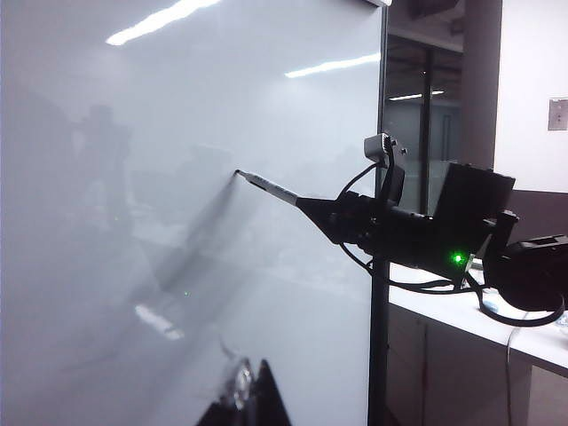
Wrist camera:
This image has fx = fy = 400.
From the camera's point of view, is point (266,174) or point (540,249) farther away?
point (266,174)
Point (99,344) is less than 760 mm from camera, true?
yes
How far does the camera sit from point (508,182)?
379 mm
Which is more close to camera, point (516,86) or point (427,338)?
point (427,338)
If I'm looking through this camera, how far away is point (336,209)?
432 mm
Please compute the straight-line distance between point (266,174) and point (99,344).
303 mm
